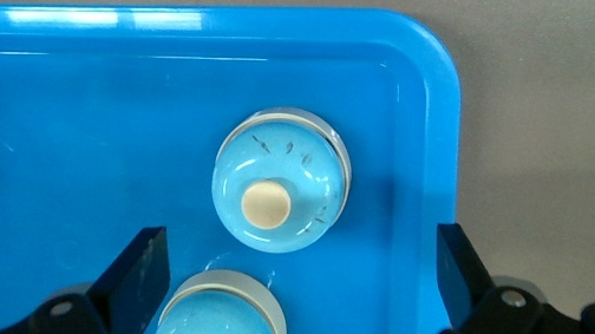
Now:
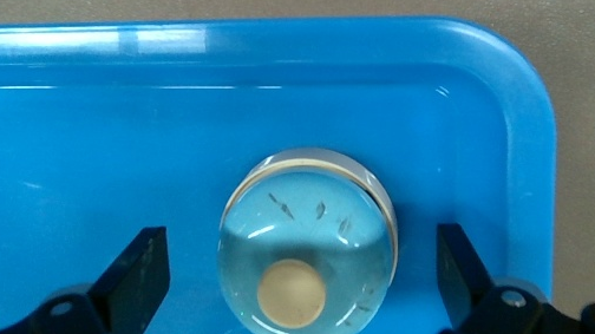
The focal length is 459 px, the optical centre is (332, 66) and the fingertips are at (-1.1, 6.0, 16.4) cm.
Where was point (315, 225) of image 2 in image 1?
[285, 157]
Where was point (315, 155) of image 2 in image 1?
[290, 111]
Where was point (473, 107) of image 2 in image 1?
[408, 80]
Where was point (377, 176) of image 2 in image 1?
[337, 132]
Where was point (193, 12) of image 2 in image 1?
out of view
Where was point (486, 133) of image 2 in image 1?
[415, 99]
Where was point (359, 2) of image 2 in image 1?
out of view
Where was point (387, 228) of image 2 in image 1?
[340, 167]
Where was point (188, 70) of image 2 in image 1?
[193, 44]
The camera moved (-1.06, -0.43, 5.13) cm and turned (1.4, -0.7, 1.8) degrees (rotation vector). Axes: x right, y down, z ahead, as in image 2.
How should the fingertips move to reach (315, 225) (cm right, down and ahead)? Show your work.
In image 1: (285, 157)
Lens distortion: small
Corrected for the turn = (285, 157) rotated by (-1.4, 0.7, -1.8) degrees = (293, 170)
Shift in y = 170 - 225 = -55 px
Pixels from centre = 170 - 66 = 104 px
Depth = (focal length * move down - pixels from centre * move ahead) / shift = (459 * (-0.43) - 104 * 5.13) / (-55) = (-197.37 - 533.52) / (-55) = -730.89 / (-55) = 13.3 cm
Right of the camera = (x - centre x) * depth / focal length = (315 - 332) * 13.3 / 459 = -0.5 cm
Down from the camera = (y - centre y) * depth / focal length = (225 - 66) * 13.3 / 459 = 4.6 cm
Offset = (right, down, depth) - fingertips = (-0.5, 4.6, 13.3) - (-1.1, 6.0, 16.4) = (0.6, -1.4, -3.1) cm
Would closing now pinch that exact spot? maybe
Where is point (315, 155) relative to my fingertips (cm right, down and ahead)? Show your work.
In image 1: (290, 111)
Lens distortion: small
Corrected for the turn = (290, 111) rotated by (-1.4, 0.7, -1.8) degrees = (297, 124)
Shift in y = 124 - 155 = -31 px
Pixels from centre = 124 - 66 = 58 px
Depth = (focal length * move down - pixels from centre * move ahead) / shift = (459 * (-0.43) - 58 * 5.13) / (-31) = (-197.37 - 297.54) / (-31) = -494.91 / (-31) = 16.0 cm
Right of the camera = (x - centre x) * depth / focal length = (315 - 332) * 16.0 / 459 = -0.6 cm
Down from the camera = (y - centre y) * depth / focal length = (155 - 66) * 16.0 / 459 = 3.1 cm
Offset = (right, down, depth) - fingertips = (-0.6, 3.1, 16.0) - (-1.1, 6.0, 16.4) = (0.5, -2.9, -0.4) cm
Would closing now pinch that exact spot? no
